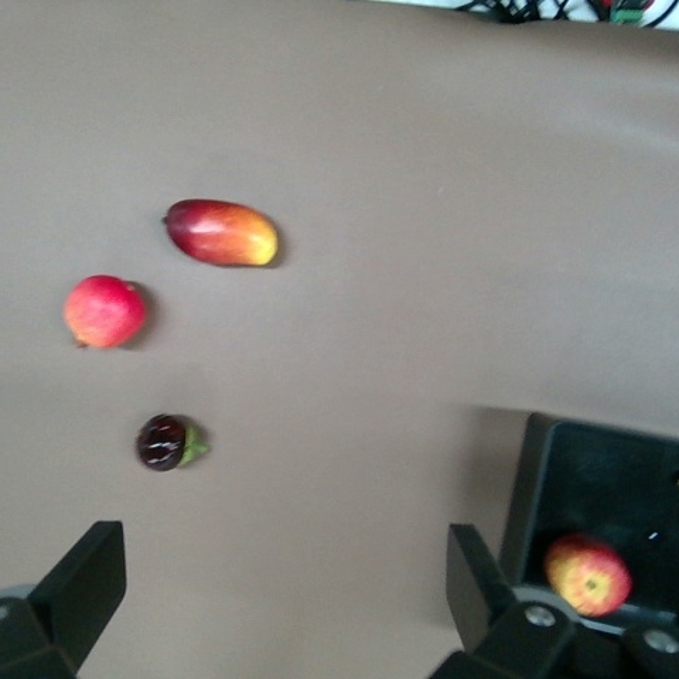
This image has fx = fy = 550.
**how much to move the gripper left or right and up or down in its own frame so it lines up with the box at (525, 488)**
right: 8.3 inches and down: 4.4 inches

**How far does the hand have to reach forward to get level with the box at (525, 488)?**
~14.3 inches

